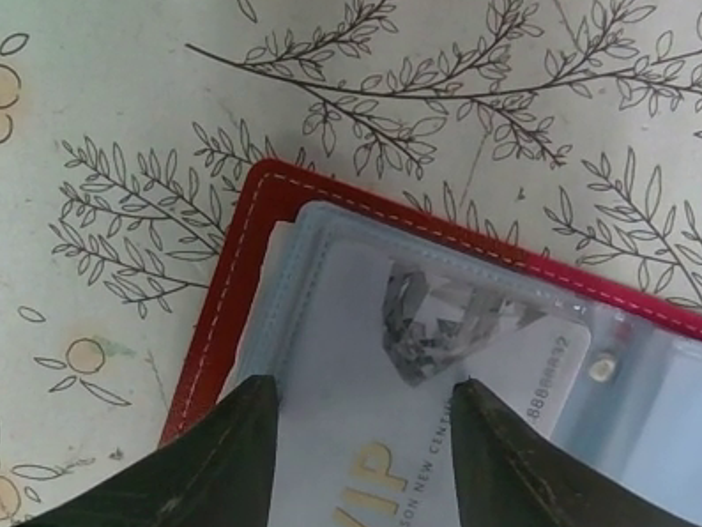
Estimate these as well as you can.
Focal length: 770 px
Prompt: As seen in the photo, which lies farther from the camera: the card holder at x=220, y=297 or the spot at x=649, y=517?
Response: The card holder at x=220, y=297

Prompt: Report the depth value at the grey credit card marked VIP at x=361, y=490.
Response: 152 mm

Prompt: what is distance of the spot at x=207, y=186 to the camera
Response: 158 mm

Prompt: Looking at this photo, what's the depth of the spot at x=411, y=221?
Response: 154 mm

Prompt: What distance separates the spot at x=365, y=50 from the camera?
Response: 152 mm

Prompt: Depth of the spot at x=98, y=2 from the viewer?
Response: 155 mm

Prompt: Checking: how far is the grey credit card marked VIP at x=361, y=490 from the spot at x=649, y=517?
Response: 81 mm

